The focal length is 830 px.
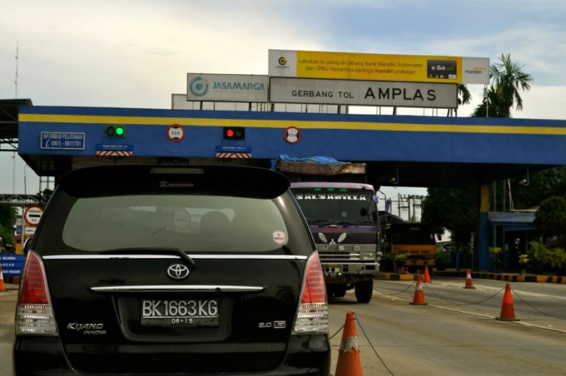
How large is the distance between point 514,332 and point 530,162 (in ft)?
67.4

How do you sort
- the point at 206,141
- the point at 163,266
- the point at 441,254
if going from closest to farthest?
1. the point at 163,266
2. the point at 206,141
3. the point at 441,254

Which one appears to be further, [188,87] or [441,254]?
[441,254]

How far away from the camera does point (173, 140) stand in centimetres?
3094

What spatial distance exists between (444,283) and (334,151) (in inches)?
252

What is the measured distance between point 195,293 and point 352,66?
32910 mm

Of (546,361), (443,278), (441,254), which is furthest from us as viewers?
(441,254)

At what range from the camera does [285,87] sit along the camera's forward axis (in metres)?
36.1

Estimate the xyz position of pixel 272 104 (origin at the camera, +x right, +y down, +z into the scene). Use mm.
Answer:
(-488, -3792, 37594)

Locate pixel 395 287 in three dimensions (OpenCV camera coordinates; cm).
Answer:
(371, 329, 2736)

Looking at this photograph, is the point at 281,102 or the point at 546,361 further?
the point at 281,102

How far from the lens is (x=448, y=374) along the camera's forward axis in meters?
8.26

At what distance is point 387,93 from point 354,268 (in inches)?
782

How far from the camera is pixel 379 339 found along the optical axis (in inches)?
444

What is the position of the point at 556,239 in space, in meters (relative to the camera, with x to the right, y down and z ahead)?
(13.37, 2.50, 40.53)

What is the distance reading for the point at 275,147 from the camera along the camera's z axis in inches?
1233

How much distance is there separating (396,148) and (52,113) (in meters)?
12.8

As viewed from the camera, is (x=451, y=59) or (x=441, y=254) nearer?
(x=451, y=59)

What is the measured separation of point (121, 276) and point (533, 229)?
48601mm

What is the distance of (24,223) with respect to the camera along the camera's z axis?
25.6m

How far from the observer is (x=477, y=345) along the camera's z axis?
10.7m

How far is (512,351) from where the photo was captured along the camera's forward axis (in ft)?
33.4

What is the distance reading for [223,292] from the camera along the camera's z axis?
431 cm
